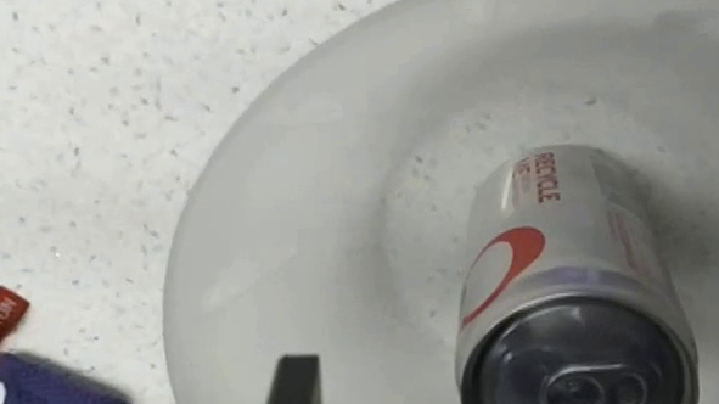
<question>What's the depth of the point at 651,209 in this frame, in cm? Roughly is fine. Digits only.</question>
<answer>29</answer>
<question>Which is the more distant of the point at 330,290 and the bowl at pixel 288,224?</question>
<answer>point at 330,290</answer>
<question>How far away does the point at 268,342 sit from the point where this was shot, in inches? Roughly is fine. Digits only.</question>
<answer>10</answer>
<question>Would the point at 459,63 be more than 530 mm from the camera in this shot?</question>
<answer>No.</answer>
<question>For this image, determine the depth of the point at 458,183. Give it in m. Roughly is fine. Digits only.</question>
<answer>0.30</answer>
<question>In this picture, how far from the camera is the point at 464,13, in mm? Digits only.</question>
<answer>198</answer>
